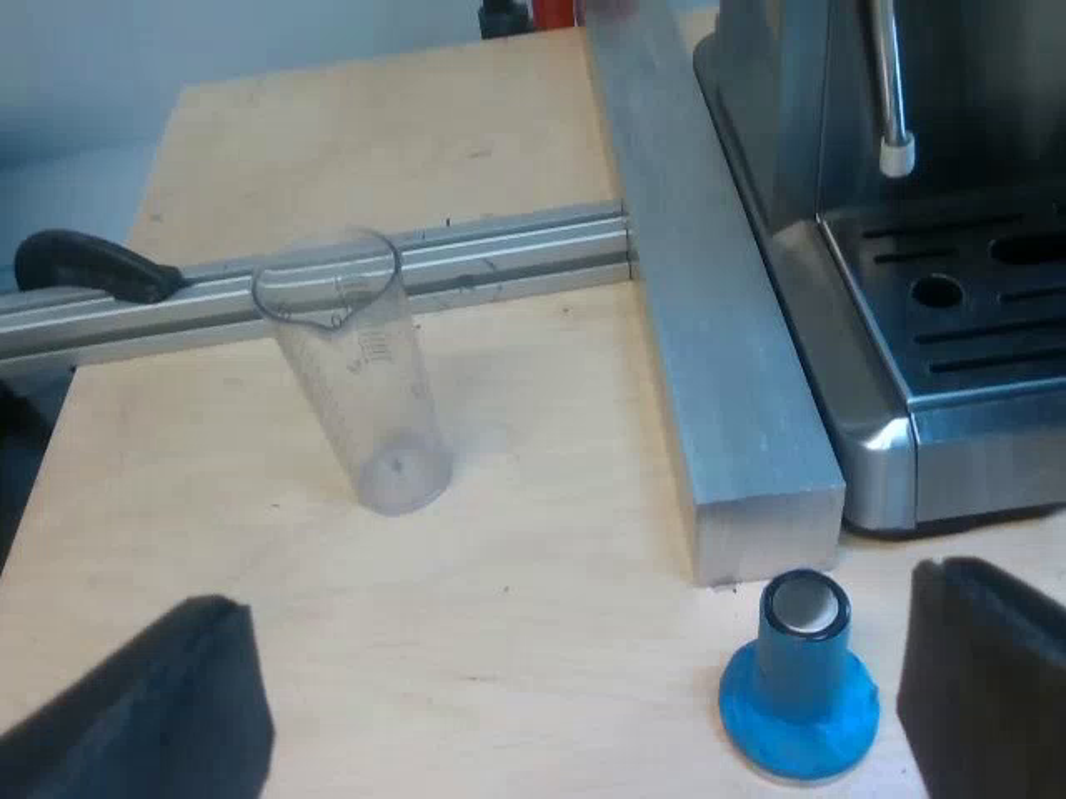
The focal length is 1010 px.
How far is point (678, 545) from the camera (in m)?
0.392
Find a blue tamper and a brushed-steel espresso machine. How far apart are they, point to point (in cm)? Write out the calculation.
Blue tamper: at (797, 698), depth ≈ 30.4 cm
Brushed-steel espresso machine: at (893, 132), depth ≈ 40.1 cm
Offset across the image ≈ 20.7 cm
Depth offset = 40.1 − 30.4 = 9.7 cm
Distance = √(offset across the image² + depth offset²) = √(20.7² + 9.7²) = 22.9 cm
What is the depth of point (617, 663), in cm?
35.9
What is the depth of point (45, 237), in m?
0.512
